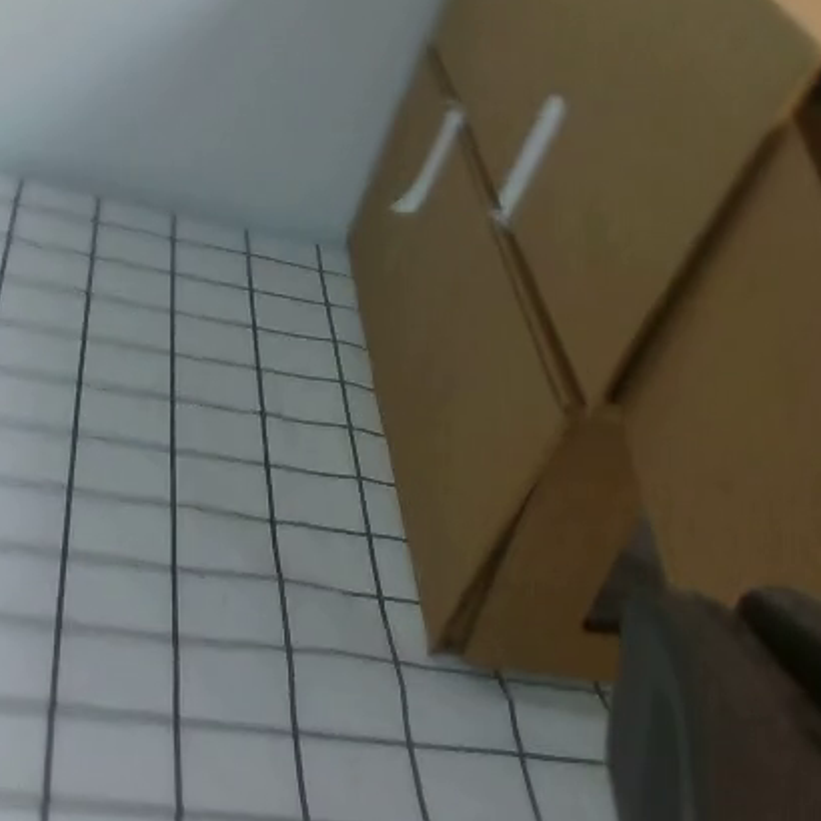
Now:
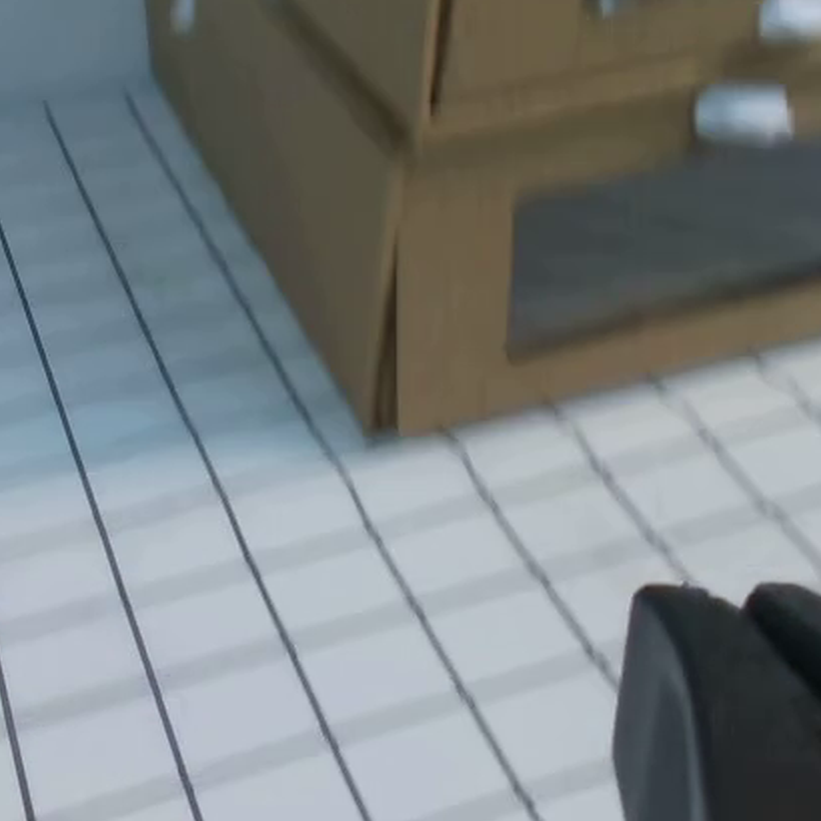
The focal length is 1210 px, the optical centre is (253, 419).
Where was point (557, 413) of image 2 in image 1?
[608, 693]
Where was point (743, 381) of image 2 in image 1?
hidden
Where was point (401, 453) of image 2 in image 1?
[454, 680]
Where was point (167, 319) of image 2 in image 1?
[290, 464]
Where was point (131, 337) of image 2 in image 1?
[253, 467]
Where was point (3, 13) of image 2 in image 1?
[245, 141]
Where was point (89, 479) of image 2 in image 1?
[176, 582]
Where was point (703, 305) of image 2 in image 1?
hidden
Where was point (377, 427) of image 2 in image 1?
[443, 646]
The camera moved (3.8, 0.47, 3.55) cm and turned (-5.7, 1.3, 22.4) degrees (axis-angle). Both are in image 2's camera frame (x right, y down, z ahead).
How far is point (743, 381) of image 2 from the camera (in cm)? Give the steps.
Match in image 1: hidden, so can't triangulate
Depth ≈ 49.4 cm
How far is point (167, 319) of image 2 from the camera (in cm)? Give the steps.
Match in image 1: (290, 464)
Lens distortion: small
Without the rotation = (290, 464) rotated by (5.7, -1.3, -22.4) degrees = (254, 334)
Shift in x = 254 - 167 = 87 px
Pixels from centre = 254 - 253 = 1 px
Depth = (focal length · move right - pixels from centre · move ahead) / shift = (1210 · 3.8 - 1 · 3.55) / 87 = (4598 - 3.55) / 87 = 4594.45 / 87 = 52.8 cm
